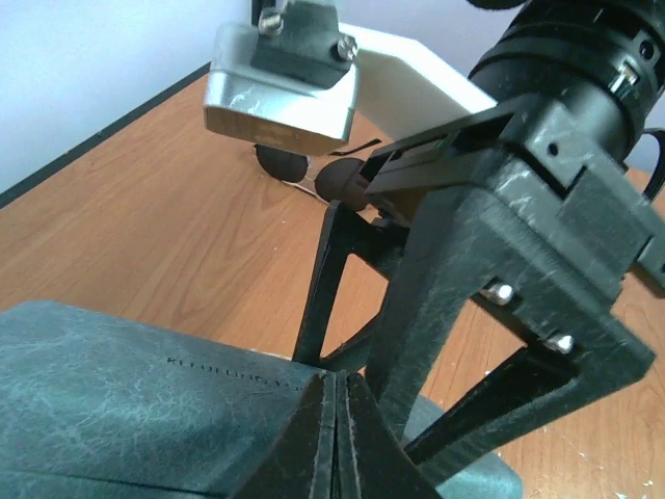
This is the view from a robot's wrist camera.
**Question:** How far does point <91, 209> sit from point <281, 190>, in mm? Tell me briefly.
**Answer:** Between point <281, 190> and point <91, 209>, the distance is 176 millimetres.

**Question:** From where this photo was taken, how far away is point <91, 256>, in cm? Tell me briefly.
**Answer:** The camera is separated from point <91, 256> by 33.3 centimetres.

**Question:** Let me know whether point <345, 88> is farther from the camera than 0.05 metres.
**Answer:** Yep.

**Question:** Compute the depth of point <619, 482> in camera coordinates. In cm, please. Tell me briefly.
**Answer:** Point <619, 482> has a depth from the camera of 28.4 centimetres.

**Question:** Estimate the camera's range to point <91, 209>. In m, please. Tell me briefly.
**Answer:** The z-distance from the camera to point <91, 209> is 0.365 metres.

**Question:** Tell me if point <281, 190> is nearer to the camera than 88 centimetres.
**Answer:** Yep.

